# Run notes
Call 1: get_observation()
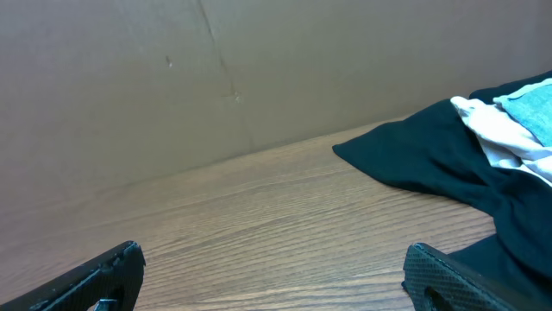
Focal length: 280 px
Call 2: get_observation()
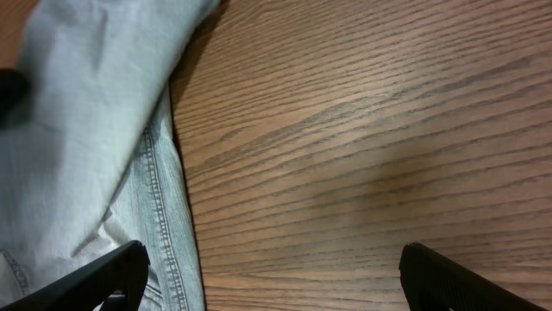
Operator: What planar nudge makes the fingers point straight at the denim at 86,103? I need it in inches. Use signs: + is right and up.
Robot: [-6.9, 0.3]
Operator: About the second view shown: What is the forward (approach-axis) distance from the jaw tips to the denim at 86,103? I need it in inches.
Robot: 7.2
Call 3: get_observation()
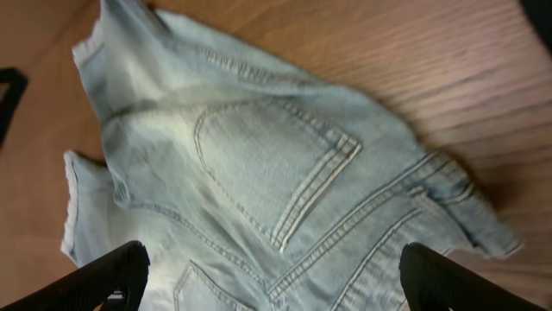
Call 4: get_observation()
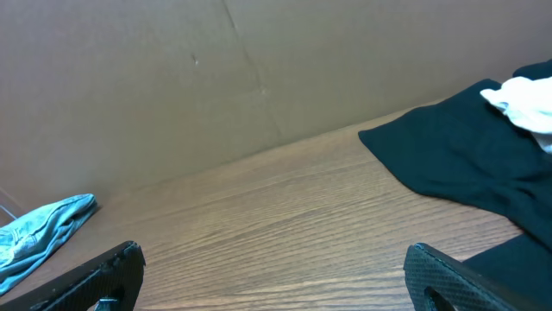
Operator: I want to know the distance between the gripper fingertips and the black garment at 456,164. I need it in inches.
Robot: 14.4
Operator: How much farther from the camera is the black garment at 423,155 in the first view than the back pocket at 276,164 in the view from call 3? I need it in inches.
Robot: 7.1
